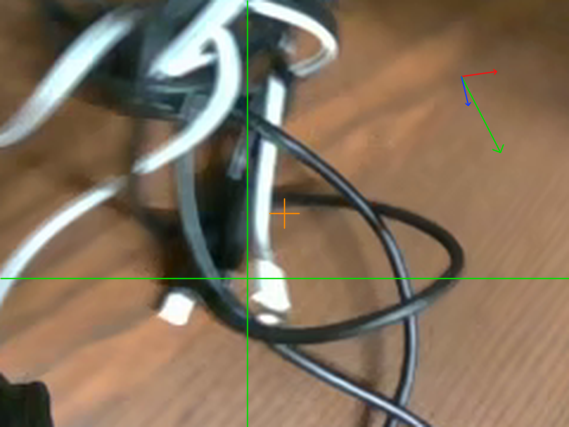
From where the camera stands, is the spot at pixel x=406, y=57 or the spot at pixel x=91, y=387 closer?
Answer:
The spot at pixel x=91, y=387.
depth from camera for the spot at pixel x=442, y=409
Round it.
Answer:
Approximately 27 cm.
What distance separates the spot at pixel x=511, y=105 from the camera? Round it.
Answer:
Approximately 32 cm.
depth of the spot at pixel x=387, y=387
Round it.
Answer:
Approximately 27 cm.
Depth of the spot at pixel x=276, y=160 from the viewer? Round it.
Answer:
Approximately 27 cm.
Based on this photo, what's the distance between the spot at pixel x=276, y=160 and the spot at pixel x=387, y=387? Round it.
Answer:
Approximately 9 cm.
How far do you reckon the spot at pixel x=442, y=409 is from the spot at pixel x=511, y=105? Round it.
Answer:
Approximately 13 cm.
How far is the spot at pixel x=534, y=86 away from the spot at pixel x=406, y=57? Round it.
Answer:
Approximately 7 cm.
